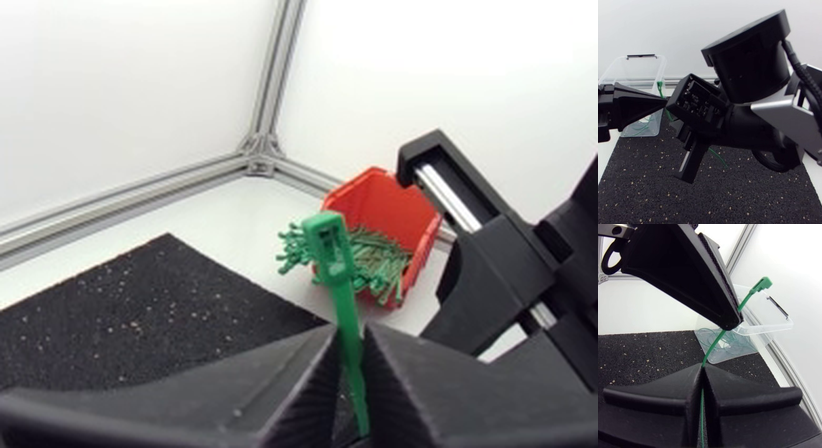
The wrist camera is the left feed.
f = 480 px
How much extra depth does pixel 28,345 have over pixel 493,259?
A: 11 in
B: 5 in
A
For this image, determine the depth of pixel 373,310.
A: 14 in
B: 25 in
B
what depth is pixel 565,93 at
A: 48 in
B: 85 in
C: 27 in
C
